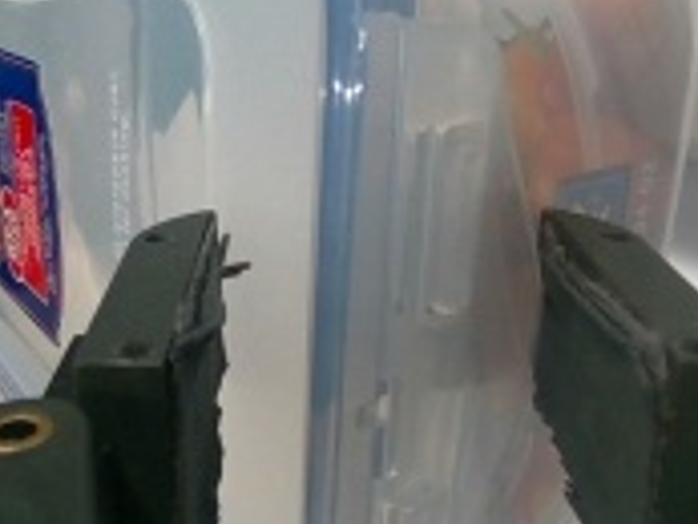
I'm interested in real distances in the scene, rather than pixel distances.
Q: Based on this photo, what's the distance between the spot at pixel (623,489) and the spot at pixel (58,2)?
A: 13.8 cm.
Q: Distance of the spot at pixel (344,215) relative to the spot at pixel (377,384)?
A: 1.8 cm.
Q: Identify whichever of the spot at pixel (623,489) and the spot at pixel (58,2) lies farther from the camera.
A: The spot at pixel (58,2).
